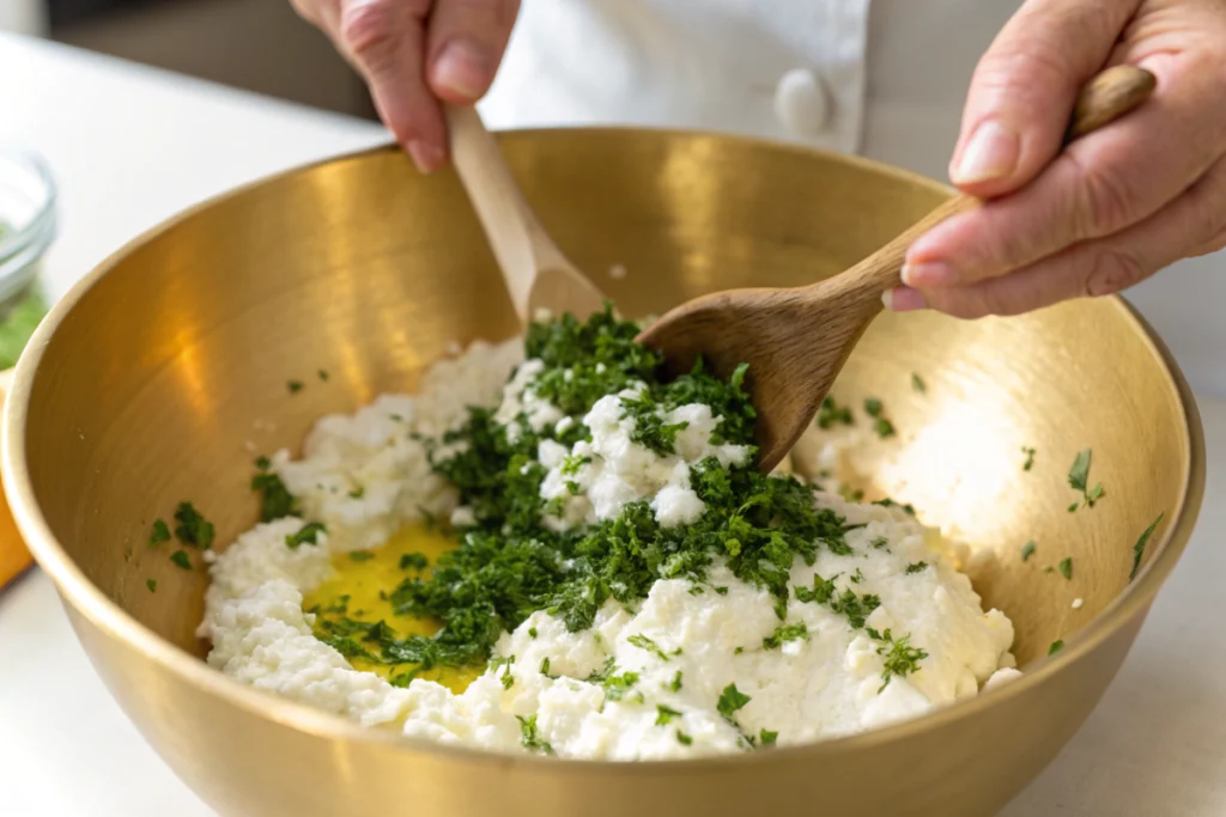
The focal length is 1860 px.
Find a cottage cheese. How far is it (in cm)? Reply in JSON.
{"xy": [633, 636], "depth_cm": 47.1}
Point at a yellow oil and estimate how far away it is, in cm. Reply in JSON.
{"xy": [374, 608], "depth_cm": 53.5}
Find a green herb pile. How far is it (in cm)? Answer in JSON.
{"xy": [601, 552], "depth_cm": 50.1}
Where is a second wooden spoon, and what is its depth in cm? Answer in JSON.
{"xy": [826, 308], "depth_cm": 50.2}
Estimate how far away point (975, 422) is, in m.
0.56
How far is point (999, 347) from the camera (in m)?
0.56
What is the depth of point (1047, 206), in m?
0.43
